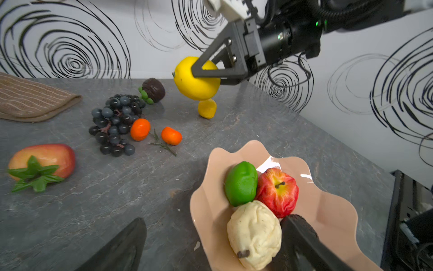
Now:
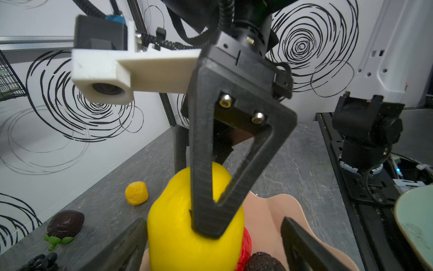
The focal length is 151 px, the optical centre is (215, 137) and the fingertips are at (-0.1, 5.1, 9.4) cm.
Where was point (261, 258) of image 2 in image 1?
[302, 221]
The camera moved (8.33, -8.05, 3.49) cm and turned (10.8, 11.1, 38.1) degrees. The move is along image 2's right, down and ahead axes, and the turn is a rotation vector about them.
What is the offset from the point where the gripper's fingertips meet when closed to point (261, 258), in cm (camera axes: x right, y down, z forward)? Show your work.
Same point in image 1: (302, 221)
Lens distortion: small
With the camera's turn undone = (302, 221) rotated by (-10.8, -11.1, -38.1) degrees = (313, 184)
Disparity in y = 184 - 258 = -74 px
Pixels from centre = 184 - 137 = 47 px
Depth = (focal length * move down - pixels from centre * move ahead) / disparity = (151 * (-8.05) - 47 * 3.49) / (-74) = (-1215.55 - 164.03) / (-74) = -1379.58 / (-74) = 18.6 cm
Right of the camera ≈ 5.7 cm
Down from the camera ≈ 13.9 cm
Offset = (right, down, depth) - fingertips = (5.7, 13.9, 18.6) - (-0.1, 5.1, 9.4) = (5.8, 8.8, 9.2) cm
Between the fingers? no
